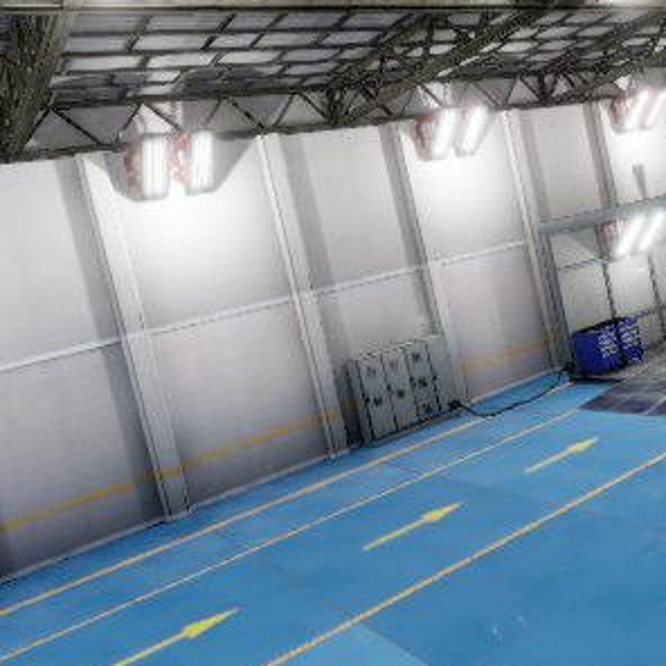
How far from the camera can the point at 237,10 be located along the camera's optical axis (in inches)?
360

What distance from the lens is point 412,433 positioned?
60.4 feet

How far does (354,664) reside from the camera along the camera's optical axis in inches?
337

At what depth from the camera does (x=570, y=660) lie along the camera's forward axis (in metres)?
7.51

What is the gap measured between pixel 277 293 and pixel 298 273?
2.26 feet

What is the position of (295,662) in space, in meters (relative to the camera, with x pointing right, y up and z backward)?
(-0.41, -3.97, -8.96)

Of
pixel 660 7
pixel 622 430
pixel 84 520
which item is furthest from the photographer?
pixel 84 520

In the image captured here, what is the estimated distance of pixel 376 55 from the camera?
1599 centimetres

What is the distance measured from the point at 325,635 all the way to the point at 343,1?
27.7 ft

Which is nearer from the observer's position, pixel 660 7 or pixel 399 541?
pixel 399 541

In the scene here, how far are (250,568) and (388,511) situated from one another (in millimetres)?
2630

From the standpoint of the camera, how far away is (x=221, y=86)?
1667cm

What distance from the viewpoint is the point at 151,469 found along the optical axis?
16.1 meters

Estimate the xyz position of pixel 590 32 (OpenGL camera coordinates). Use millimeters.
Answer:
(6902, 8026, -18349)

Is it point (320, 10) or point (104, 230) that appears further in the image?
point (104, 230)

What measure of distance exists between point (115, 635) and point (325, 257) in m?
9.92

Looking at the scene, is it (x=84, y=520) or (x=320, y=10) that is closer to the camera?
(x=320, y=10)

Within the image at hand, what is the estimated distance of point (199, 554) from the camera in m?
13.6

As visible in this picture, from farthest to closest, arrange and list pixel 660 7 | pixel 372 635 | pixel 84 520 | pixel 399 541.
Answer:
pixel 84 520 → pixel 660 7 → pixel 399 541 → pixel 372 635

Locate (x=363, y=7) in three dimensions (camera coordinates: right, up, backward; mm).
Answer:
(452, 4568, -9911)

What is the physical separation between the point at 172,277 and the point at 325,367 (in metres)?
4.21

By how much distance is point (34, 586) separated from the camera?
46.4 ft

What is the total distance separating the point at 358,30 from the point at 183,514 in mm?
10846
